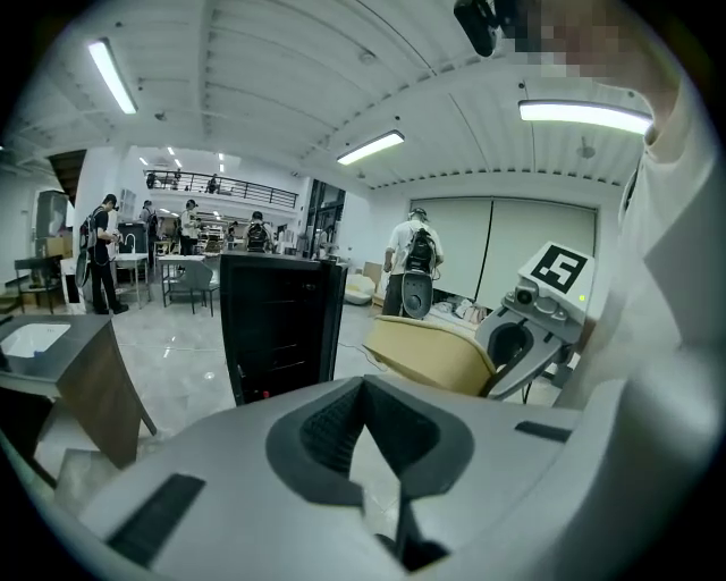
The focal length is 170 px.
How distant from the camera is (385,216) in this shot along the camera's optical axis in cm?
394.2

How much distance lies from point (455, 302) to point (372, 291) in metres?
1.85

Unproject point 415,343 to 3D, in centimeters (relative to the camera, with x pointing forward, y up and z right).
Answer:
(15.0, -4.9, 4.9)

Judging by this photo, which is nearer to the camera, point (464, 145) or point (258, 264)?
point (258, 264)

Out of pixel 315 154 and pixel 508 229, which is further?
pixel 315 154

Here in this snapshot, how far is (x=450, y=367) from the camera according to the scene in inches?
4.76

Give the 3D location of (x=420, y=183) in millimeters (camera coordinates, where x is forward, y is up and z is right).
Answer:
(3169, 2259, 1212)

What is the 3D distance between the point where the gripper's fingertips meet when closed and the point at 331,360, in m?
0.71

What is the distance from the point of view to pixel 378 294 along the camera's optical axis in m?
3.80

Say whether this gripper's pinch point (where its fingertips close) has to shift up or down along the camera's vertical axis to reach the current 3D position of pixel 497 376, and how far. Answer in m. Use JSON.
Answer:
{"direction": "down", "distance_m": 0.031}

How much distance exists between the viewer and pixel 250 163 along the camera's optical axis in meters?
5.51

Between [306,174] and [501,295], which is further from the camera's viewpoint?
[306,174]

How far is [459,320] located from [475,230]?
1.63 m

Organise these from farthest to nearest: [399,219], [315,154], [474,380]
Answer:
[399,219] → [315,154] → [474,380]

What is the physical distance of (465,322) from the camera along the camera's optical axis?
2.59m

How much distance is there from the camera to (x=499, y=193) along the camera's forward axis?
2175 mm

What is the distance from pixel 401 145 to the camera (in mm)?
2162

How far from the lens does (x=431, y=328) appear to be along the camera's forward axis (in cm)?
14.6

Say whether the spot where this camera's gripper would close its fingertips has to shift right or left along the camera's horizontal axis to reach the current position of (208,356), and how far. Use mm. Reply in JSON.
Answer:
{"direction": "left", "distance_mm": 1546}

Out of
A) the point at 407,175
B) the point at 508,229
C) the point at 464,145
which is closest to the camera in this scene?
the point at 464,145

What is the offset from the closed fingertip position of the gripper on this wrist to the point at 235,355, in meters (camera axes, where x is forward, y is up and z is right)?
(0.374, -0.169, -0.440)

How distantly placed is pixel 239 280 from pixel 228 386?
3.899 feet

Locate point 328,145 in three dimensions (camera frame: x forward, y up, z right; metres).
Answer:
(2.326, 2.409, -0.570)

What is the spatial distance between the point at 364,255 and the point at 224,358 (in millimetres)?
3753

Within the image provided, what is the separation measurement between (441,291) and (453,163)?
7.725 feet

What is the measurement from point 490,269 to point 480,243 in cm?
49.6

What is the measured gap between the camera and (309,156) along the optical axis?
107.42 inches
